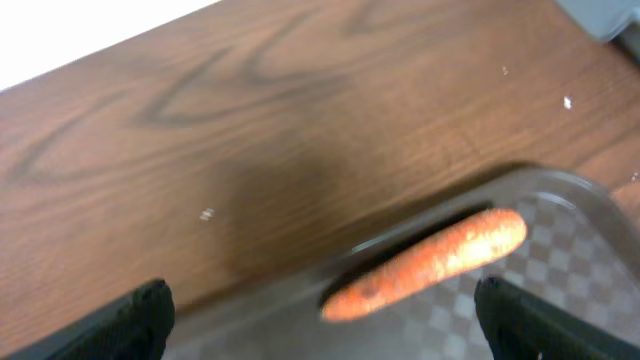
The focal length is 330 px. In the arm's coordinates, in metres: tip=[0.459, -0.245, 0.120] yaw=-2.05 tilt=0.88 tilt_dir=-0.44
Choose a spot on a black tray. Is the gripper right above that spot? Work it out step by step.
Black tray: pixel (574, 264)
Spot straight below the gripper: (330, 311)
Offset right in the picture ≈ 0.159 m
Offset up in the picture ≈ 0.028 m
Picture right, in the arm's axes = (cos(yaw), sin(yaw)) = (cos(-2.05), sin(-2.05)) = (-0.461, -0.887)
Picture up, in the arm's axes = (-sin(yaw), cos(yaw)) = (0.887, -0.461)
Move = offset right × picture right + offset up × picture up = 0.159 × (-0.461, -0.887) + 0.028 × (0.887, -0.461) = (-0.048, -0.154) m
Goal = tip + move = (0.459, -0.245) + (-0.048, -0.154) = (0.411, -0.399) m
Distance to move = √((-0.048)² + (-0.154)²) = 0.161 m
Lined up (within 0.02 m)? 0.161 ≥ 0.02, so no
